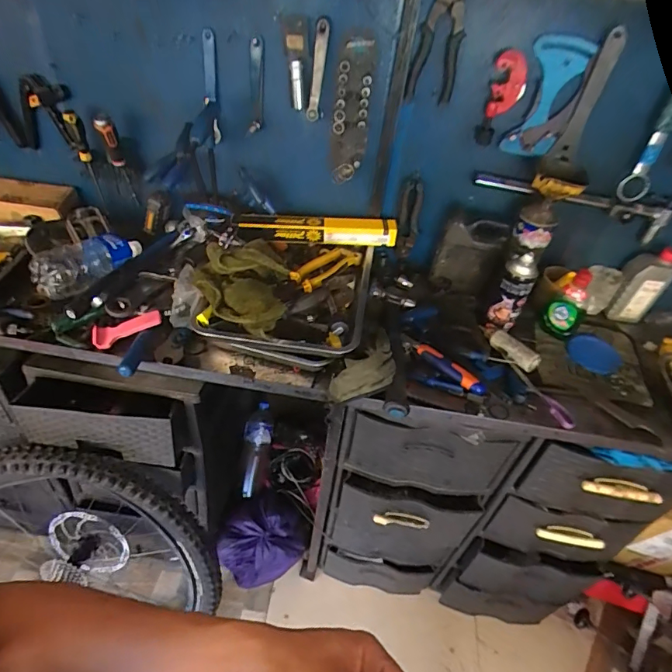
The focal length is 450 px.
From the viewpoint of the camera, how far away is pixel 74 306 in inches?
31.47

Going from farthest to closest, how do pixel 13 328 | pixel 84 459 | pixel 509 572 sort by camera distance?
pixel 509 572 → pixel 84 459 → pixel 13 328

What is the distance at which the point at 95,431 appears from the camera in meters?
0.875

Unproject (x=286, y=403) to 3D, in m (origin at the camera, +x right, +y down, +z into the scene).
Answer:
(-0.165, 0.225, 1.523)

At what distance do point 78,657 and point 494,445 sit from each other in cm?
68.3

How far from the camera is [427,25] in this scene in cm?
73.5

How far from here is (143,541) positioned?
1223 mm

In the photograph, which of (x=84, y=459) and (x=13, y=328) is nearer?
(x=13, y=328)

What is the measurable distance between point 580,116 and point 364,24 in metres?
0.409

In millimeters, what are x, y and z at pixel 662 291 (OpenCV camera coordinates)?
(698, -95, 971)

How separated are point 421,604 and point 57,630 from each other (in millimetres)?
1221

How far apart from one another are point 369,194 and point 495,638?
1272 millimetres

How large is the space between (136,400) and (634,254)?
3.532 feet

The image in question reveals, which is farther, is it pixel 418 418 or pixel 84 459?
pixel 84 459

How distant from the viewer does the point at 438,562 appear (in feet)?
3.965

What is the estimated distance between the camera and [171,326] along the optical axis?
0.805m

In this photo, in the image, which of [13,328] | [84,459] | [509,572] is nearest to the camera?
[13,328]

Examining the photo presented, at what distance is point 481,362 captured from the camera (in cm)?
85.6

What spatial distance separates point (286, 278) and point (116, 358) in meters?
0.337

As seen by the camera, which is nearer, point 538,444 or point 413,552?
point 538,444

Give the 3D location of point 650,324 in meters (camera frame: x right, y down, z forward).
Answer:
(0.705, -0.025, 1.016)

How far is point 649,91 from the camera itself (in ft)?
2.471

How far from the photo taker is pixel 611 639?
4.180 ft
